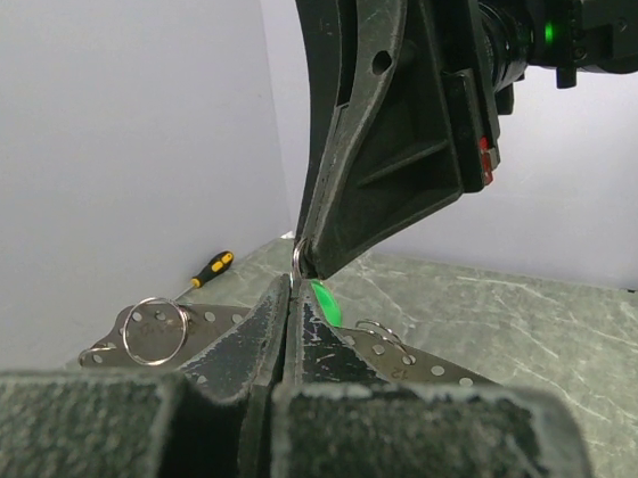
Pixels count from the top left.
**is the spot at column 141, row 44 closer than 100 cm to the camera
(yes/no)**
Yes

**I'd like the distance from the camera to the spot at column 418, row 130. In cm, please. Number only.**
20.3

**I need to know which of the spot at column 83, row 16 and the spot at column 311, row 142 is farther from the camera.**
spot at column 83, row 16

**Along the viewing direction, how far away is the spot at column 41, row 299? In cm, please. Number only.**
63.3

